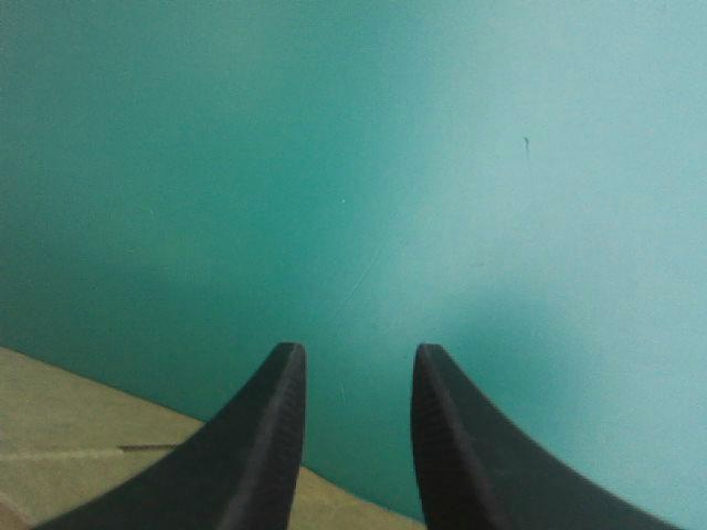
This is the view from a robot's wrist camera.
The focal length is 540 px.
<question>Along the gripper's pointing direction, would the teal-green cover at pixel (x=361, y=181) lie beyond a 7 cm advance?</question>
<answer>Yep</answer>
